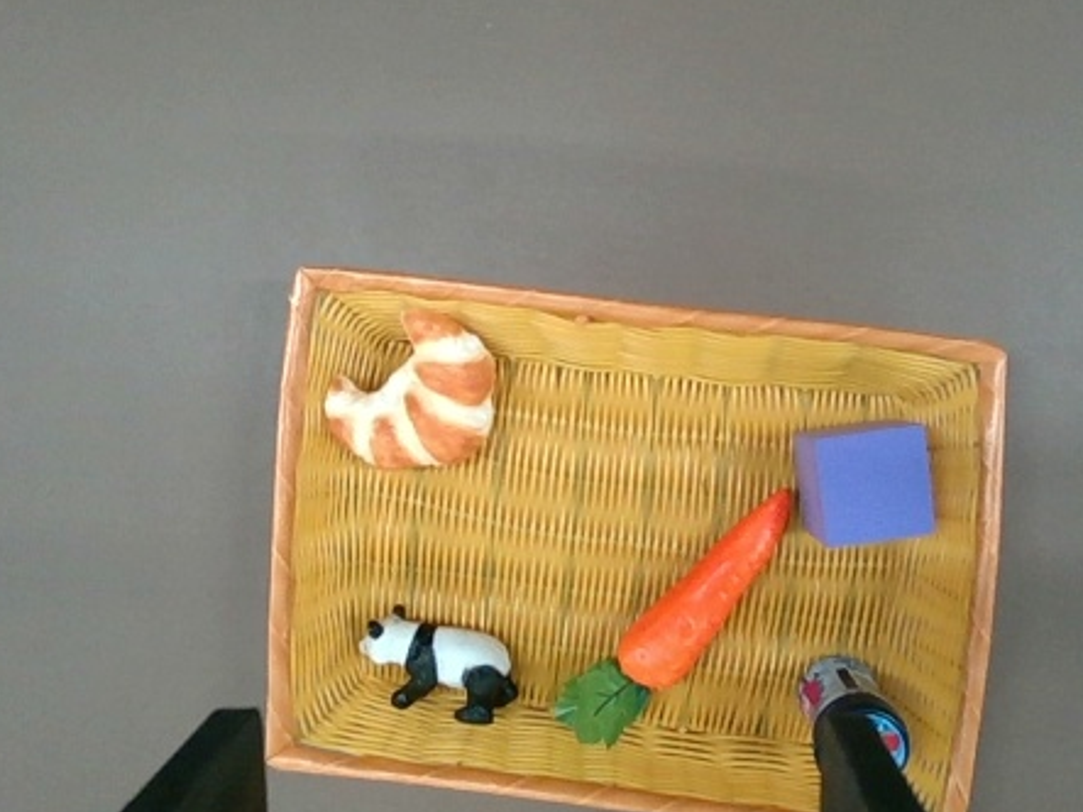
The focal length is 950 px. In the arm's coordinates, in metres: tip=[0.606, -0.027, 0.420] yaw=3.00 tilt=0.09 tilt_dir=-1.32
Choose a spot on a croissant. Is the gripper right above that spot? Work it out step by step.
Croissant: at (429, 419)
Going straight down, the gripper lands at: (612, 511)
Gap right in the picture ≈ -0.099 m
Gap up in the picture ≈ 0.059 m
Picture right, in the arm's axes = (cos(yaw), sin(yaw)) = (cos(3.00), sin(3.00)) = (-0.990, 0.141)
Picture up, in the arm's axes = (-sin(yaw), cos(yaw)) = (-0.141, -0.990)
Move = gap right * picture right + gap up * picture up = -0.099 * (-0.990, 0.141) + 0.059 * (-0.141, -0.990) = (0.090, -0.072) m
Target = tip + move = (0.606, -0.027) + (0.090, -0.072) = (0.696, -0.099) m
Distance to move = sqrt(0.090^2 + (-0.072)^2) = 0.115 m
Lined up (within 0.02 m)? 0.115 >= 0.02, so no
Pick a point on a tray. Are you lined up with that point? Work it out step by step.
Tray: at (646, 419)
Going straight down, the gripper lands at: (612, 511)
Gap right in the picture ≈ 0.022 m
Gap up in the picture ≈ 0.056 m
Picture right, in the arm's axes = (cos(yaw), sin(yaw)) = (cos(3.00), sin(3.00)) = (-0.990, 0.141)
Picture up, in the arm's axes = (-sin(yaw), cos(yaw)) = (-0.141, -0.990)
Move = gap right * picture right + gap up * picture up = 0.022 * (-0.990, 0.141) + 0.056 * (-0.141, -0.990) = (-0.030, -0.052) m
Target = tip + move = (0.606, -0.027) + (-0.030, -0.052) = (0.576, -0.079) m
Distance to move = sqrt((-0.030)^2 + (-0.052)^2) = 0.060 m
Lined up (within 0.02 m)? 0.060 >= 0.02, so no
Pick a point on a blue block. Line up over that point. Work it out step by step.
Blue block: at (864, 475)
Going straight down, the gripper lands at: (612, 511)
Gap right in the picture ≈ 0.138 m
Gap up in the picture ≈ 0.023 m
Picture right, in the arm's axes = (cos(yaw), sin(yaw)) = (cos(3.00), sin(3.00)) = (-0.990, 0.141)
Picture up, in the arm's axes = (-sin(yaw), cos(yaw)) = (-0.141, -0.990)
Move = gap right * picture right + gap up * picture up = 0.138 * (-0.990, 0.141) + 0.023 * (-0.141, -0.990) = (-0.140, -0.003) m
Target = tip + move = (0.606, -0.027) + (-0.140, -0.003) = (0.466, -0.030) m
Distance to move = sqrt((-0.140)^2 + (-0.003)^2) = 0.140 m
Lined up before the move (within 0.02 m)? 0.140 >= 0.02, so no
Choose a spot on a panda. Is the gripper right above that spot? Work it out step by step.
Panda: at (465, 659)
Going straight down, the gripper lands at: (612, 511)
Gap right in the picture ≈ -0.086 m
Gap up in the picture ≈ -0.082 m
Picture right, in the arm's axes = (cos(yaw), sin(yaw)) = (cos(3.00), sin(3.00)) = (-0.990, 0.141)
Picture up, in the arm's axes = (-sin(yaw), cos(yaw)) = (-0.141, -0.990)
Move = gap right * picture right + gap up * picture up = -0.086 * (-0.990, 0.141) + (-0.082) * (-0.141, -0.990) = (0.097, 0.069) m
Target = tip + move = (0.606, -0.027) + (0.097, 0.069) = (0.703, 0.042) m
Distance to move = sqrt(0.097^2 + 0.069^2) = 0.119 m
Lined up (within 0.02 m)? 0.119 >= 0.02, so no
